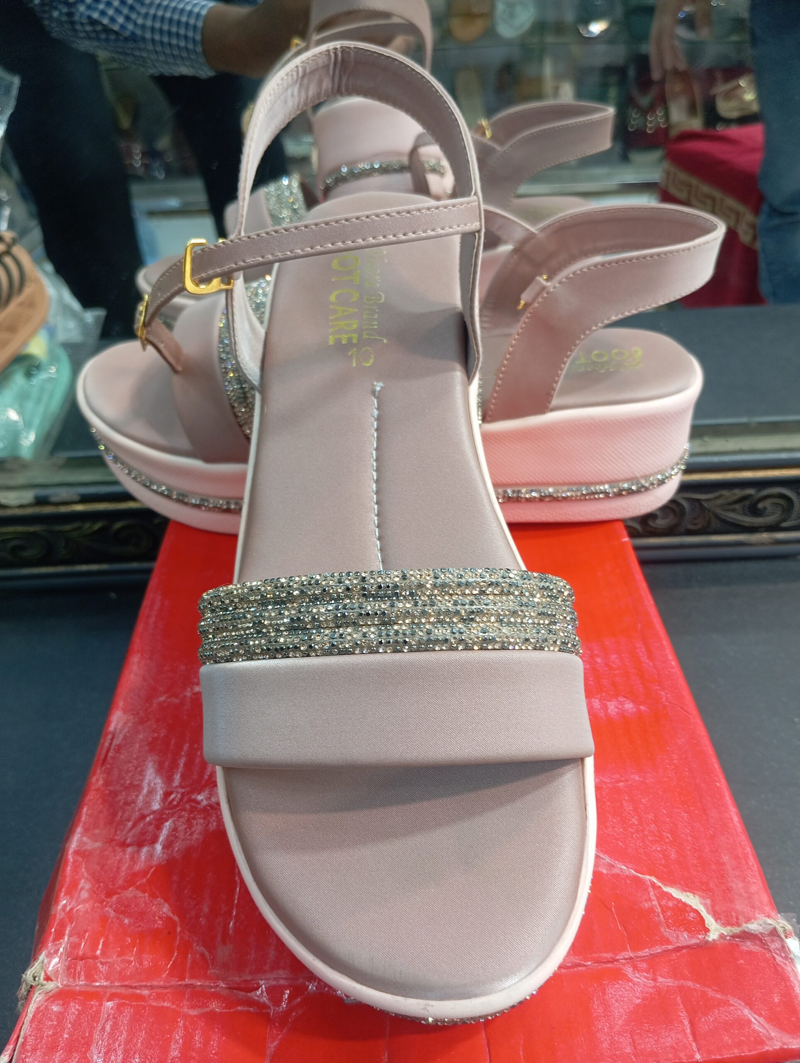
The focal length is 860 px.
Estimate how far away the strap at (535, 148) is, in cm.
48.4
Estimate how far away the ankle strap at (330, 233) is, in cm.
27.0
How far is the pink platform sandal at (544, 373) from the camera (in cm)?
36.2
